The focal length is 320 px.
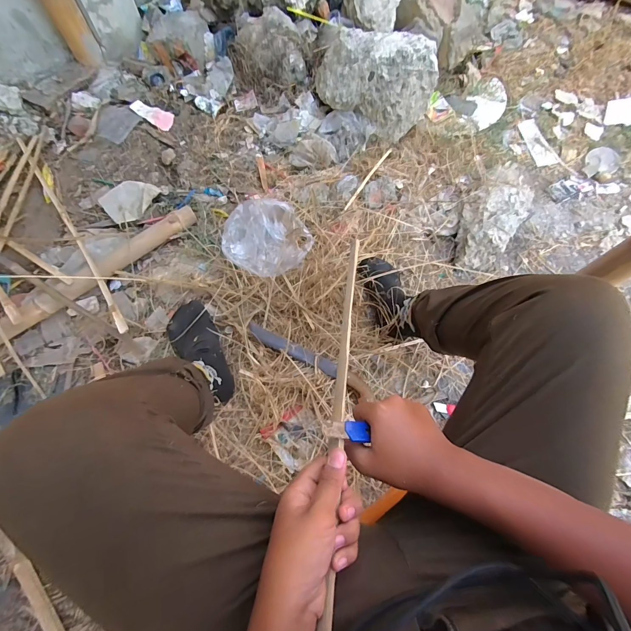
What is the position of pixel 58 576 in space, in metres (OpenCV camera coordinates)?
(-0.194, 0.197, 0.241)

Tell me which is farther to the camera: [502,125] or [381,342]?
[502,125]

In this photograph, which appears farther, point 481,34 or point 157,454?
point 481,34

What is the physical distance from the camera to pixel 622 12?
1.128 metres

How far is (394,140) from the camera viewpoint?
101.1 centimetres

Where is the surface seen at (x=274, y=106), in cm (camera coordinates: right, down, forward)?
(-13.1, -67.3, 103.0)

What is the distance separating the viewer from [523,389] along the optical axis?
34.8 centimetres

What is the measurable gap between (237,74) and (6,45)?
0.641m

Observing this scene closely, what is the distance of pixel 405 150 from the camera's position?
99.0 cm

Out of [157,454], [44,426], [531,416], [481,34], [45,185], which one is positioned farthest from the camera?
[481,34]

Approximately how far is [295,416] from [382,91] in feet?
2.946

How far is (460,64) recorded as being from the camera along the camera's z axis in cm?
104.2

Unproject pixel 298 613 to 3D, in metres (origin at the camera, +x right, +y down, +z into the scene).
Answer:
(-0.013, 0.226, 0.243)

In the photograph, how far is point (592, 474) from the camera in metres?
0.331

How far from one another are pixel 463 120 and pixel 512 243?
0.460 m

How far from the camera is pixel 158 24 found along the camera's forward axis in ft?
3.363

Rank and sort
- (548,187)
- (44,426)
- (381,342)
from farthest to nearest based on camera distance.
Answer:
1. (548,187)
2. (381,342)
3. (44,426)

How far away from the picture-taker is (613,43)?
112.5 centimetres

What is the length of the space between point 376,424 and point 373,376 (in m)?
0.420

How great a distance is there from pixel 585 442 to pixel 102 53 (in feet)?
5.074

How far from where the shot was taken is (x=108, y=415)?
276 mm

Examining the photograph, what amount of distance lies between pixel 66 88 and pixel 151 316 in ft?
2.730
